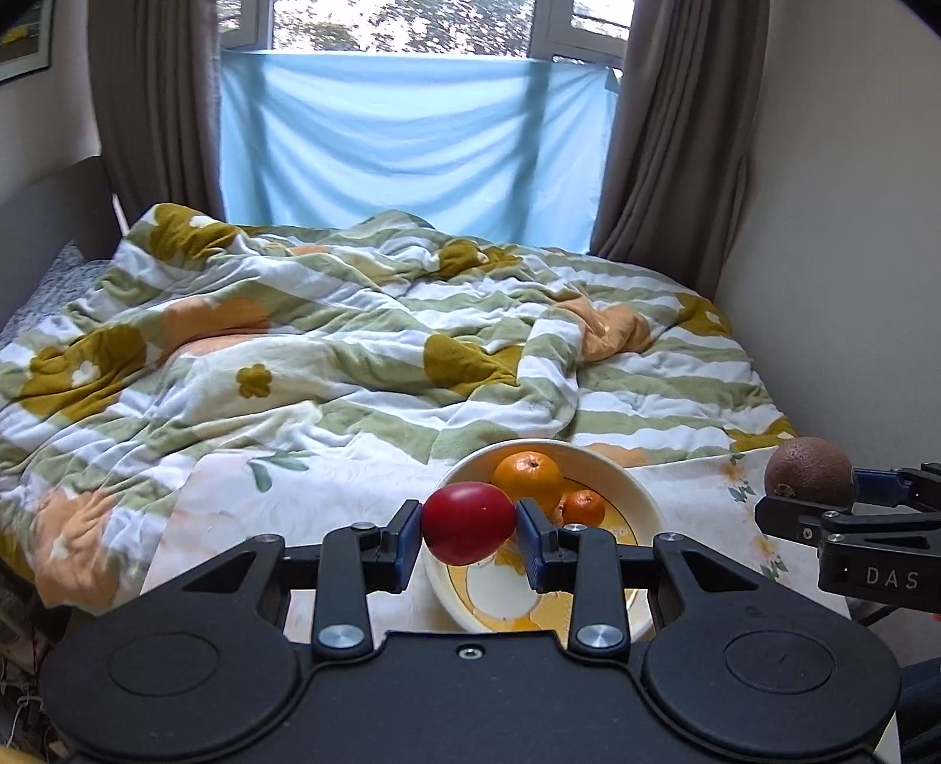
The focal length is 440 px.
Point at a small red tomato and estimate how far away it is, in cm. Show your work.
Location: (468, 522)
Opposite edges: (452, 484), (485, 558)
Apparent size = √((485 - 452)² + (558 - 484)²) = 81 px
Actual size ≈ 2.6 cm
Depth = focal length × actual size / apparent size = 440 × 2.6 / 81 = 14.1 cm
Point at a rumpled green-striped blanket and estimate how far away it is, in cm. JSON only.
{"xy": [352, 347], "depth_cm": 73.6}
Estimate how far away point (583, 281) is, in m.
1.086
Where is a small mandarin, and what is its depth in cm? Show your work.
Location: (583, 507)
Opposite edges: (562, 508), (606, 508)
Apparent size = 606 - 562 = 44 px
Actual size ≈ 3.5 cm
Depth = focal length × actual size / apparent size = 440 × 3.5 / 44 = 35.0 cm
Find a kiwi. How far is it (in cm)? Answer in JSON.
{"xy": [808, 470], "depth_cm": 15.4}
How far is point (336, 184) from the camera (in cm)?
127.5
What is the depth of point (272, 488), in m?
0.353
